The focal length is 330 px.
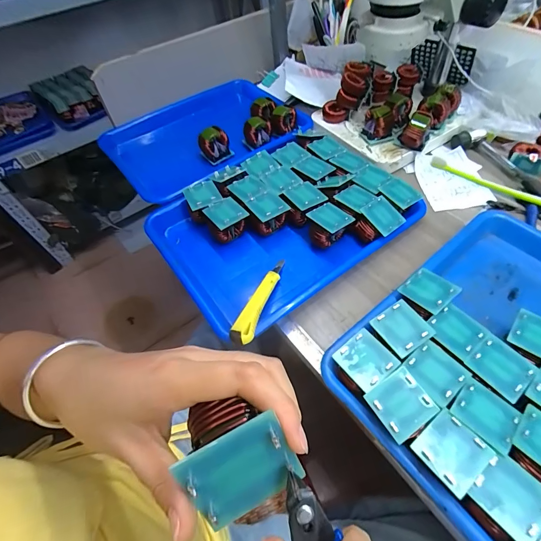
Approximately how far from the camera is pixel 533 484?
23.6 centimetres

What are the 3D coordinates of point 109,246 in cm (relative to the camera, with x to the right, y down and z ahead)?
(-73.4, -11.2, 152.5)

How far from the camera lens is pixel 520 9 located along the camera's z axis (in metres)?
0.700

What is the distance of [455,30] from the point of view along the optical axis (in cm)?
48.7

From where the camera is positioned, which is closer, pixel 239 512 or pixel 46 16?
pixel 239 512

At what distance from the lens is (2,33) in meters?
1.197

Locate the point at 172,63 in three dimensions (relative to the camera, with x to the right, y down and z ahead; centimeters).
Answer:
(-19.8, -42.3, 66.0)

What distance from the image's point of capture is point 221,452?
139 millimetres

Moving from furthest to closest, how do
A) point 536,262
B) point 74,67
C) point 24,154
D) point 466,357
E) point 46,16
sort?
point 74,67, point 24,154, point 46,16, point 536,262, point 466,357

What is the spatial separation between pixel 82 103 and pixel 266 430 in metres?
1.442

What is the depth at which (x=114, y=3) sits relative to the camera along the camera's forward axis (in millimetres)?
1084

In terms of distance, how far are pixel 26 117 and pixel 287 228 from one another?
1.310 metres

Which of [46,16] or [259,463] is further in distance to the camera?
[46,16]

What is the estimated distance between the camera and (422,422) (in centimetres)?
27.0

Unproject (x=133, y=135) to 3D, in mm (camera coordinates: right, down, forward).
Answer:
(-270, -268, 650)

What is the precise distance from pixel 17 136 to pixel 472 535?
1.572 metres

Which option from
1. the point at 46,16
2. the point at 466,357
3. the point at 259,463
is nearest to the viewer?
the point at 259,463

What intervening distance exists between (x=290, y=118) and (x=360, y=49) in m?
0.240

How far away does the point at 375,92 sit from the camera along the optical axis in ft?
1.957

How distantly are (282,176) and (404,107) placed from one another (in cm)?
25.4

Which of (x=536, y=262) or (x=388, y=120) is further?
(x=388, y=120)

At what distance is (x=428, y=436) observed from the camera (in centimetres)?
26.3
